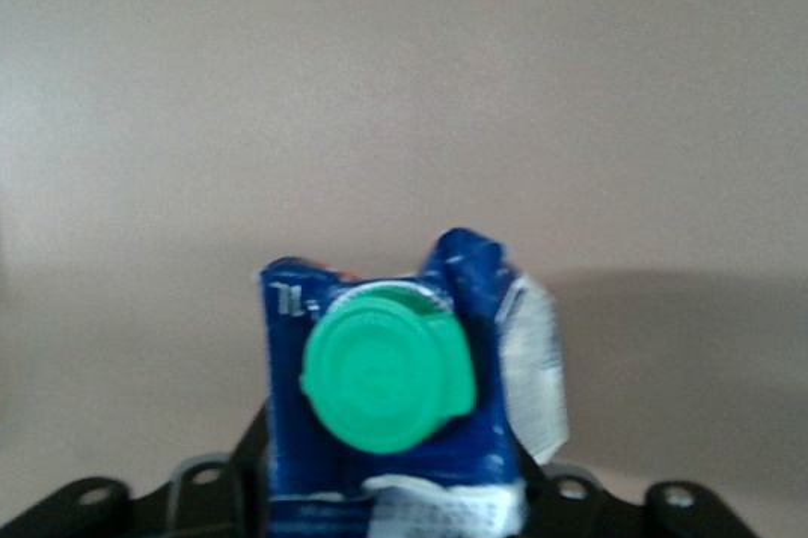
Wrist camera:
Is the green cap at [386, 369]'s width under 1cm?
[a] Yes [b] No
[b] No
